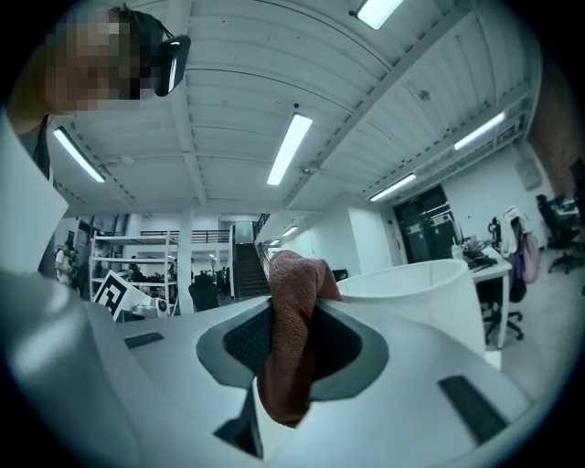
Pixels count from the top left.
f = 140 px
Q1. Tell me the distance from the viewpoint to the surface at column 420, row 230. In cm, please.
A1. Roughly 342 cm.

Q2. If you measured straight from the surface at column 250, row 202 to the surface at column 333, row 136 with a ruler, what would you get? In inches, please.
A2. approx 94 in

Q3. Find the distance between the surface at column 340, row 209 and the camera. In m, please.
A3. Maybe 3.51 m.

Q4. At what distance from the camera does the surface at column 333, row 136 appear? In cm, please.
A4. About 181 cm.

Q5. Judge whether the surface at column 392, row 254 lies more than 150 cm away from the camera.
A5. Yes.

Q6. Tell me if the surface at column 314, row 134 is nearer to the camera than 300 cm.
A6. Yes.

